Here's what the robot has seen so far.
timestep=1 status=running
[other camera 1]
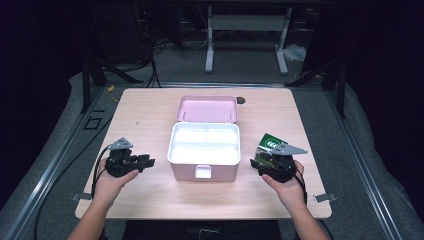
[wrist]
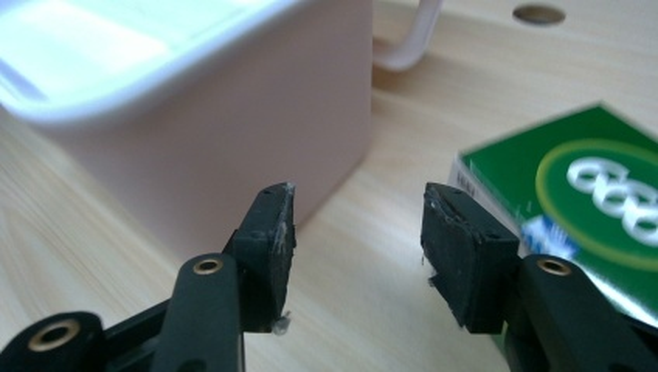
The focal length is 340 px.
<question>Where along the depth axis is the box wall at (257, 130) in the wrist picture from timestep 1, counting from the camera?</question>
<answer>Depth: 0.143 meters.</answer>
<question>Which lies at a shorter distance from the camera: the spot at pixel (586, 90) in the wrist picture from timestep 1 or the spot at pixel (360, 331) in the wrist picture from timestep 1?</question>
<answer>It looks like the spot at pixel (360, 331) in the wrist picture from timestep 1 is nearer.</answer>
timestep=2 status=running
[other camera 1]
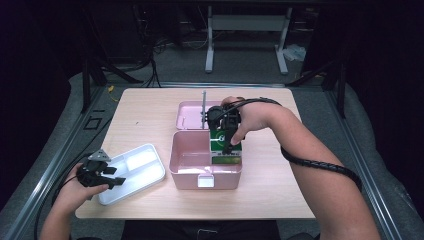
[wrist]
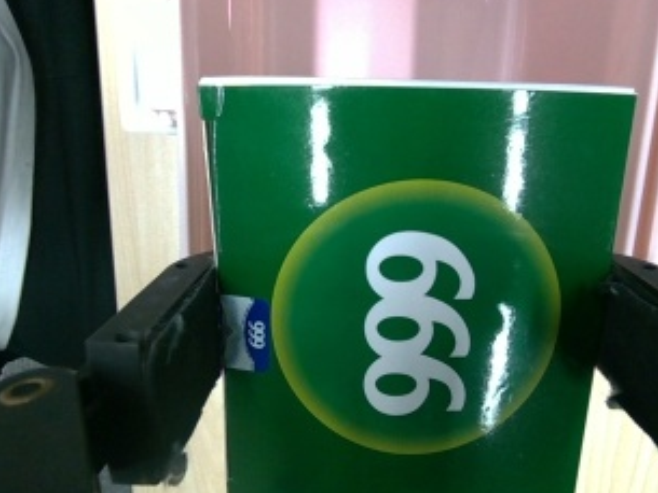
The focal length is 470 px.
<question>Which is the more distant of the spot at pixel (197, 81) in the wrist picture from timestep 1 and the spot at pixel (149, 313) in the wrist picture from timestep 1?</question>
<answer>The spot at pixel (197, 81) in the wrist picture from timestep 1 is farther.</answer>
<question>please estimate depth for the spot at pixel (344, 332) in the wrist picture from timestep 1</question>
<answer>About 0.168 meters.</answer>
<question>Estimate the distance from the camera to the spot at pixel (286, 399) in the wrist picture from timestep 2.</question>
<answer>Its depth is about 0.087 meters.</answer>
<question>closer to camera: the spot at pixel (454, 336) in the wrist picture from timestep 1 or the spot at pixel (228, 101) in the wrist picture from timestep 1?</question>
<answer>The spot at pixel (228, 101) in the wrist picture from timestep 1 is the nearer one.</answer>
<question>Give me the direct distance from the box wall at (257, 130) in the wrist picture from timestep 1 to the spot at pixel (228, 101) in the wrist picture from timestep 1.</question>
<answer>Just about 0.022 meters.</answer>
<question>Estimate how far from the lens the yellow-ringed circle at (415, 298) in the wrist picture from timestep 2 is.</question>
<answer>I'd estimate 0.079 meters.</answer>
